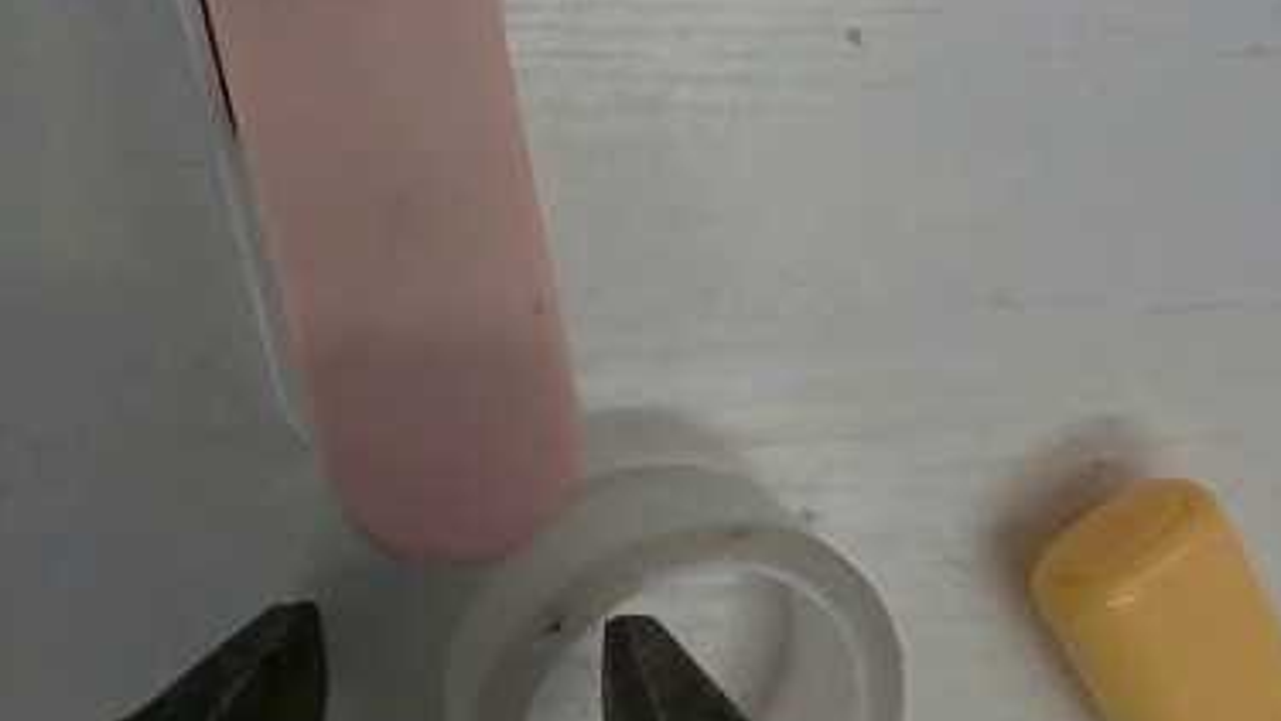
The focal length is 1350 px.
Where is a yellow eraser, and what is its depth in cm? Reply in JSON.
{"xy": [1152, 596], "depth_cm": 15.4}
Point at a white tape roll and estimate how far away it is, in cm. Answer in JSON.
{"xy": [650, 527], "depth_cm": 14.2}
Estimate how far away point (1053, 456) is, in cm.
16.5
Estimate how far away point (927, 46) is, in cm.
14.5
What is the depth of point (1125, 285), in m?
0.159
